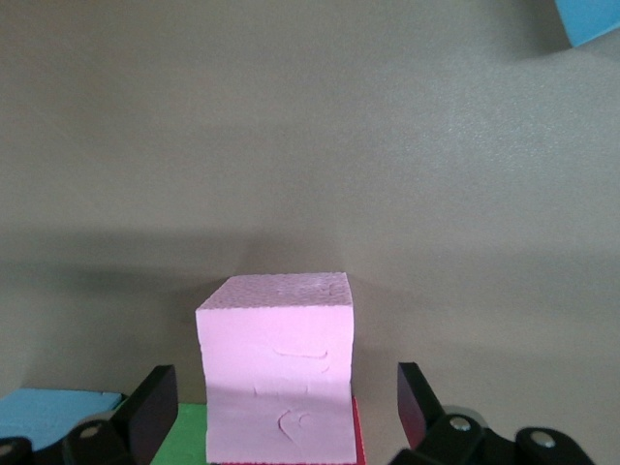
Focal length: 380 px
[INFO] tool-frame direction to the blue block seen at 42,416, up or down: down
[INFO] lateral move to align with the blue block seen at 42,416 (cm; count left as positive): 12.4
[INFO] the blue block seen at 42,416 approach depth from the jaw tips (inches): 0.8
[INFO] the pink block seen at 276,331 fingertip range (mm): 39
